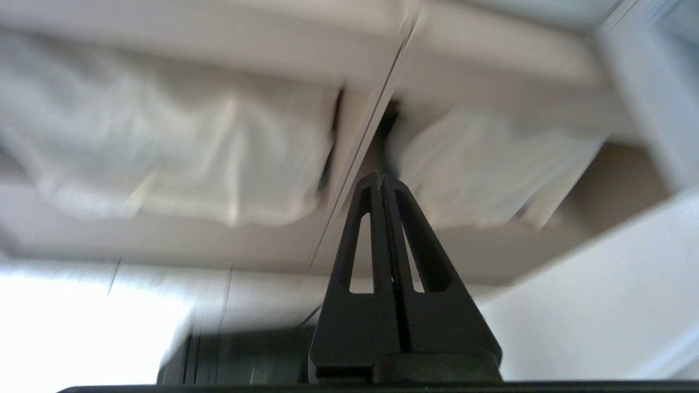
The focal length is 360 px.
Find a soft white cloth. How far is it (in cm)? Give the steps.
Location: (491, 167)
Edges: (396, 168), (585, 168)
Span in pixels = 585 - 396 = 189 px
Physical span ≈ 47.2 cm
Distance from the camera = focal length · physical span / span in pixels = 360 · 47.2 / 189 = 89.9 cm
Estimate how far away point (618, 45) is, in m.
0.55
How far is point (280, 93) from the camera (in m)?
0.75
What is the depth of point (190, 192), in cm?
79.0
